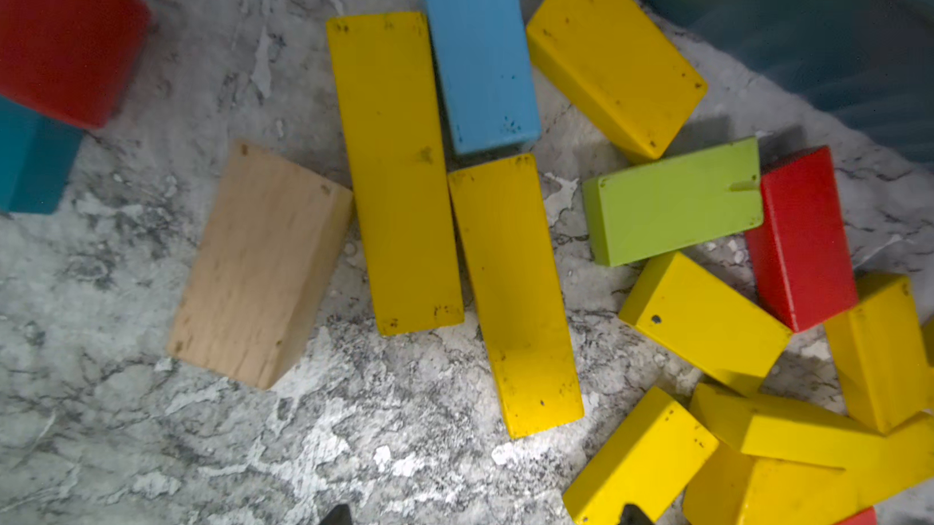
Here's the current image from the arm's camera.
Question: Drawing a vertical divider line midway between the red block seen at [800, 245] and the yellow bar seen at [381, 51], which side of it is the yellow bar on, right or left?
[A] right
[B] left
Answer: B

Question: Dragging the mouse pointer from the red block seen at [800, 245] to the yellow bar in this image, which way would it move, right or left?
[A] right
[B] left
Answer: B

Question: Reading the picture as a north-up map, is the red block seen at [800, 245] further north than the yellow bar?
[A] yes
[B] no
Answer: B

